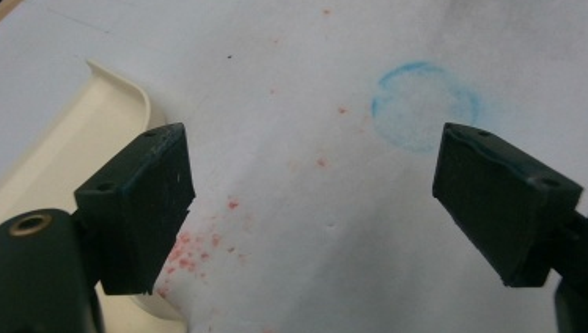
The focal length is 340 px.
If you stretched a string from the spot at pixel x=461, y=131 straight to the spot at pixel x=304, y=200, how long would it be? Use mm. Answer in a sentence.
My estimate is 78 mm.
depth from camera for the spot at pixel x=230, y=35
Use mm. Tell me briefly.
215 mm.
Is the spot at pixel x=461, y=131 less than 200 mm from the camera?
Yes
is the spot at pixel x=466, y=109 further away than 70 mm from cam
Yes
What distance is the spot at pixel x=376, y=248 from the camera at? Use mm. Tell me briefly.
Approximately 132 mm.
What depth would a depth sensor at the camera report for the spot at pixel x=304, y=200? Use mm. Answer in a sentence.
The spot at pixel x=304, y=200 sits about 150 mm away.
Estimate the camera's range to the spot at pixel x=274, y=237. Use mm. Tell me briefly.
146 mm or so.
